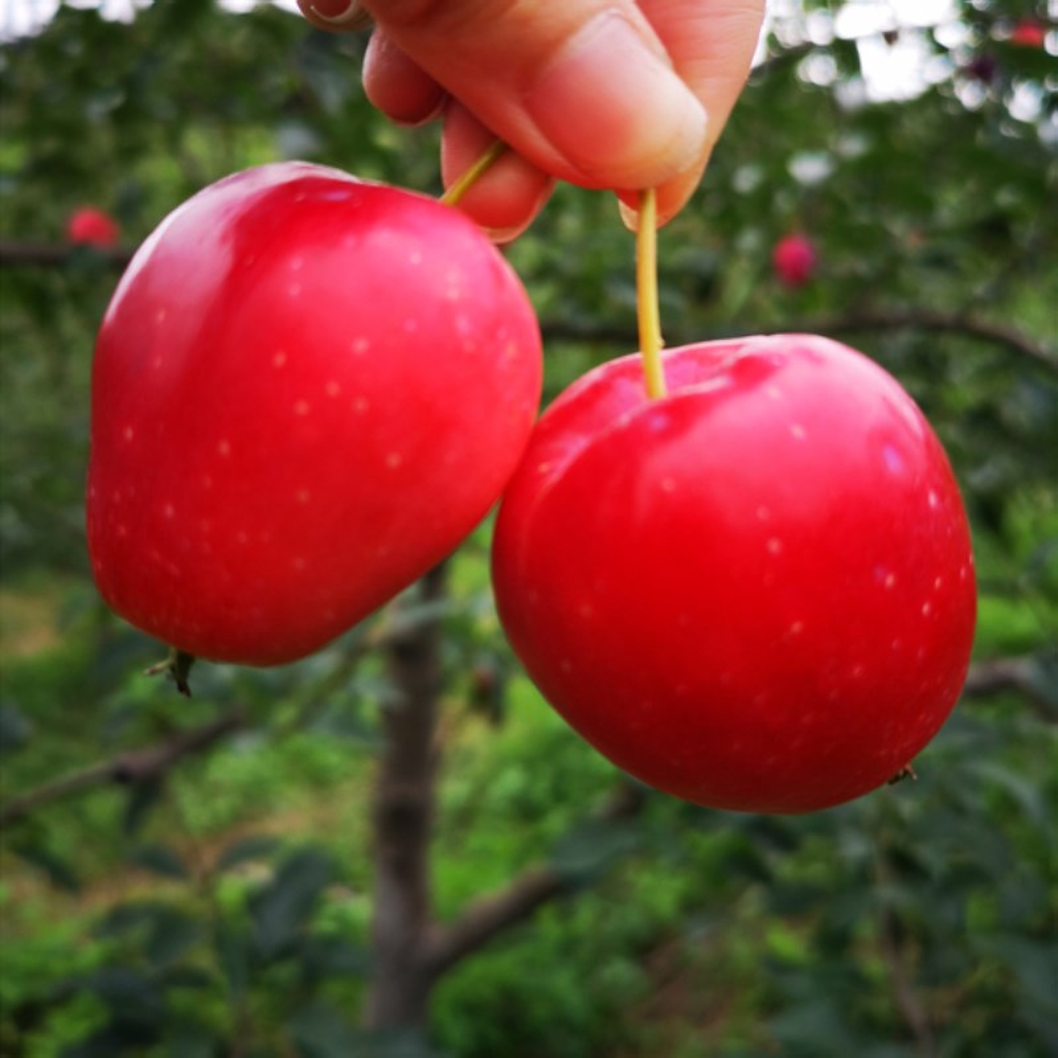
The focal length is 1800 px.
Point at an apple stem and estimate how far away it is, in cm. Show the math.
Position in the image: (650, 294)
Endpoints: (644, 191), (652, 397)
Apparent size = sqrt((652 - 644)**2 + (397 - 191)**2) = 206 px
Actual size ~ 1.9 cm
Depth = focal length * actual size / apparent size = 1800 * 1.9 / 206 = 16.6 cm
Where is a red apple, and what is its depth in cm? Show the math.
Position in the image: (298, 409)
Endpoints: (155, 635), (433, 203)
Apparent size = sqrt((433 - 155)**2 + (635 - 203)**2) = 514 px
Actual size ~ 4.7 cm
Depth = focal length * actual size / apparent size = 1800 * 4.7 / 514 = 16.5 cm
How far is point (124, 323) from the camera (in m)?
0.170
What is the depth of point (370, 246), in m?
0.164
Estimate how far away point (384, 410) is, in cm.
16.2
